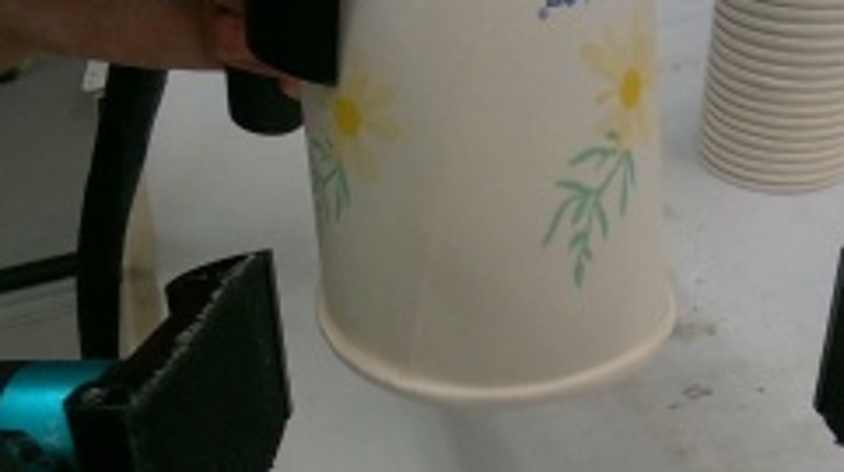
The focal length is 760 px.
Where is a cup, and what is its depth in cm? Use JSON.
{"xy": [488, 183], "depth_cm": 10.5}
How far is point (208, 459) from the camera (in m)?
0.09
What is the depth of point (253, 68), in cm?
20.8
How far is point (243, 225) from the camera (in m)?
0.34
